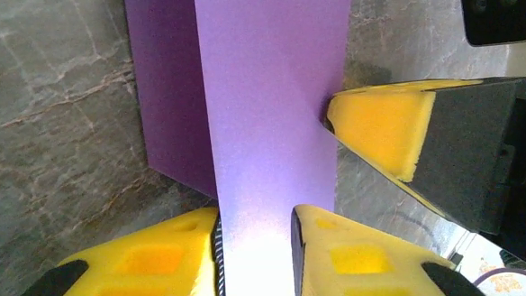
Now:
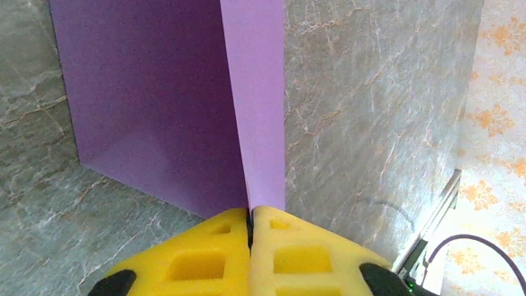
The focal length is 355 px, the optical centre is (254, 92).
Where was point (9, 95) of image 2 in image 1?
[34, 83]
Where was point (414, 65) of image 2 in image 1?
[465, 67]
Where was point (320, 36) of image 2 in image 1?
[373, 31]
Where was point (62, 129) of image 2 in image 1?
[92, 125]
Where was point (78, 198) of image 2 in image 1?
[107, 204]
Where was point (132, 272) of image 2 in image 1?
on the gripper
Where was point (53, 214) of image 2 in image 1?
[79, 221]
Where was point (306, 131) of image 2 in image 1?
hidden
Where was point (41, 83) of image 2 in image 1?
[71, 71]
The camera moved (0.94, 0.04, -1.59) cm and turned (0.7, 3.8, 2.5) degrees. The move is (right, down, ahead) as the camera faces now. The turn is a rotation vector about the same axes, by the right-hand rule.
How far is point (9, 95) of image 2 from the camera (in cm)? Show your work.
Match in image 1: (34, 83)
Lens distortion: small
Corrected for the turn = (34, 83) rotated by (-0.7, -3.8, -2.5) degrees = (0, 98)
Disparity in x = 0 − 9 = -9 px, too small to triangulate
Depth by eye ≈ 8.5 cm
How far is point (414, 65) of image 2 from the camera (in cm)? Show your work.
Match in image 1: (465, 67)
Lens distortion: small
Corrected for the turn = (465, 67) rotated by (-0.7, -3.8, -2.5) degrees = (433, 64)
Disparity in x = 433 − 414 = 19 px
Pixels from centre = 433 − 254 = 179 px
Depth = (focal length × move right − pixels from centre × move ahead) ÷ disparity = (355 × 0.94 − 179 × (-1.59)) ÷ 19 = (333.7 − (-284.61)) ÷ 19 = 618.31 ÷ 19 = 32.5 cm
